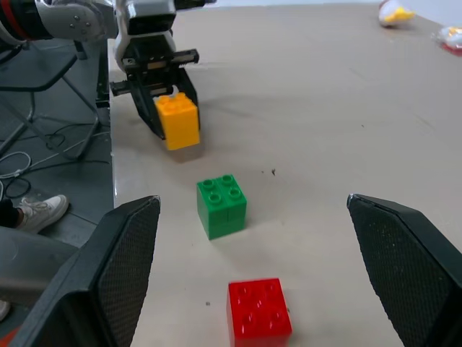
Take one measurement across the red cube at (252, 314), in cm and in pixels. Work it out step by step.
Physical span ~ 3.1 cm
Endpoints: (228, 317), (286, 311)
Span in the image = sqrt((286 - 228)**2 + (317 - 311)**2) = 58 px
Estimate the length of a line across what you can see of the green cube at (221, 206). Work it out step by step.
Physical span ~ 4.6 cm
Endpoints: (213, 178), (230, 234)
Span in the image = sqrt((230 - 213)**2 + (234 - 178)**2) = 59 px
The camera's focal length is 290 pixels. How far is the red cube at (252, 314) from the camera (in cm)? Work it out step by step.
Depth = focal length * physical span / span in the image = 290 * 3.1 / 58 = 15.5 cm
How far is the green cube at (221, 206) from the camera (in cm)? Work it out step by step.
Depth = focal length * physical span / span in the image = 290 * 4.6 / 59 = 22.6 cm
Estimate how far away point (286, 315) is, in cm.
15.2
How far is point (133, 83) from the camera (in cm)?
28.2
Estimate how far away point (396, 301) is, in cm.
7.4
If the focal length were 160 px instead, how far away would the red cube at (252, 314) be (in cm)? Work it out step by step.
Depth = focal length * physical span / span in the image = 160 * 3.1 / 58 = 8.6 cm
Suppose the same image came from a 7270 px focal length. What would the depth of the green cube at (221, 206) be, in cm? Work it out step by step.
Depth = focal length * physical span / span in the image = 7270 * 4.6 / 59 = 566.8 cm
